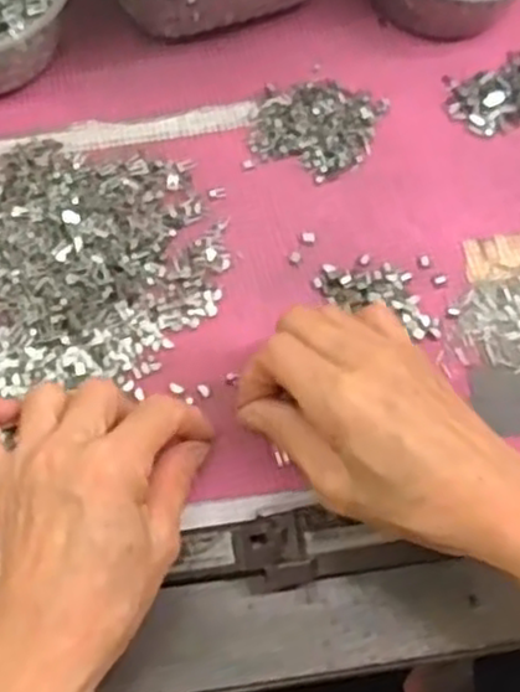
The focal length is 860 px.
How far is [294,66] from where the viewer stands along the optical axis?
0.501m

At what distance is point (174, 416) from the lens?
1.189 feet

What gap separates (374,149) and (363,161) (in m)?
0.011

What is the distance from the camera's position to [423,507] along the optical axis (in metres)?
0.337

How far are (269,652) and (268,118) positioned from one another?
27.9cm

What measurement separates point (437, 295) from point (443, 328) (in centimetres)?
1.9

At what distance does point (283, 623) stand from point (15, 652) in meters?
0.130

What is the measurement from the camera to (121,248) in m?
0.435

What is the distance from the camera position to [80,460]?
33.1 centimetres

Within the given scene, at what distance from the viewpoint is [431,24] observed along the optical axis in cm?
49.6

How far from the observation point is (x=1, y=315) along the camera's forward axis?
423mm

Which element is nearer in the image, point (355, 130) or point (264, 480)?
point (264, 480)

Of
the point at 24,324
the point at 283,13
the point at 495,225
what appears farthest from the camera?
the point at 283,13

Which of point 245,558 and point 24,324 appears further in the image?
point 24,324

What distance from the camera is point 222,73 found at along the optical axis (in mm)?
498

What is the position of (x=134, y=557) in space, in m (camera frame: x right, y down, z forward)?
(-0.048, 0.081, 0.330)

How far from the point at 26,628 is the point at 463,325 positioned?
255mm

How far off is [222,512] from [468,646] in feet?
0.407

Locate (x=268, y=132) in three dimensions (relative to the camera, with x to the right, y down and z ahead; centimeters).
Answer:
(0.5, -11.9, 47.5)

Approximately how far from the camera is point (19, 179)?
0.449 m

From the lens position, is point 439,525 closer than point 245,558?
Yes

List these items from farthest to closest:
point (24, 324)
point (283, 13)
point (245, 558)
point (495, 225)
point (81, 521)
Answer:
point (283, 13)
point (495, 225)
point (24, 324)
point (245, 558)
point (81, 521)

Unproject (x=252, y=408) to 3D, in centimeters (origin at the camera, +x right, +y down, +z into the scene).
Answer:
(-0.4, 2.8, 39.0)
